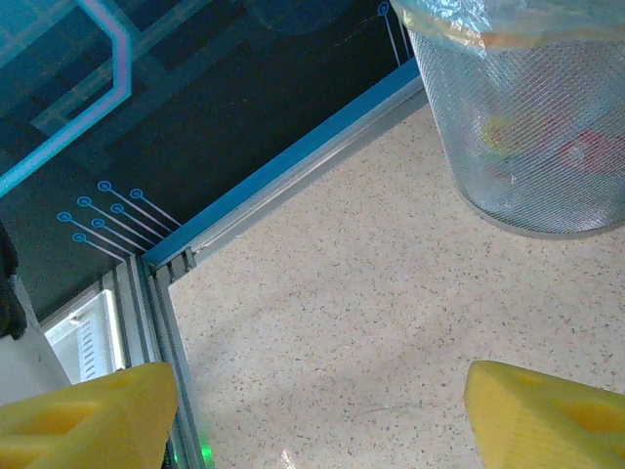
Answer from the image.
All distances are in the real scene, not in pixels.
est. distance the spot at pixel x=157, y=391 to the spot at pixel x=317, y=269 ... 393 millimeters
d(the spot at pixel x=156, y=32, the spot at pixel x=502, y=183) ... 391 millimeters
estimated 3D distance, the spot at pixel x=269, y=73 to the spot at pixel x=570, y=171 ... 380 millimeters
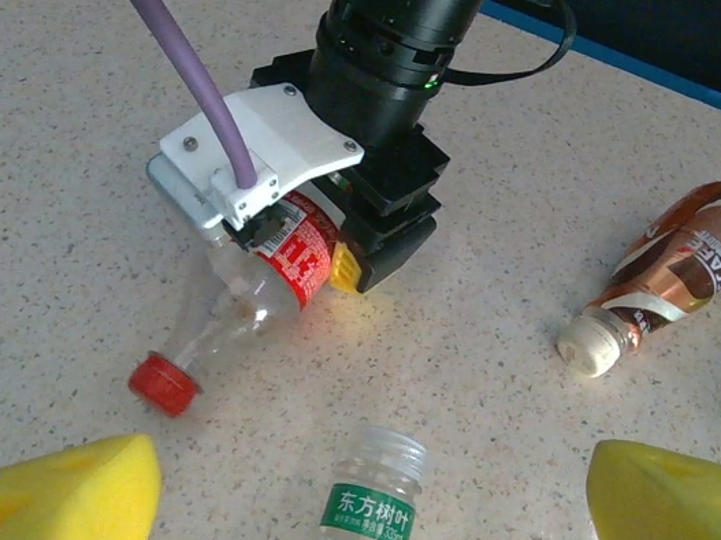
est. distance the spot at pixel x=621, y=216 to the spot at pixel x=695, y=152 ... 119 millimeters
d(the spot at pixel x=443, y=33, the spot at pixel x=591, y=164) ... 265 millimeters
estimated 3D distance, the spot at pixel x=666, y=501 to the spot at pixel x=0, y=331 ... 323 millimeters
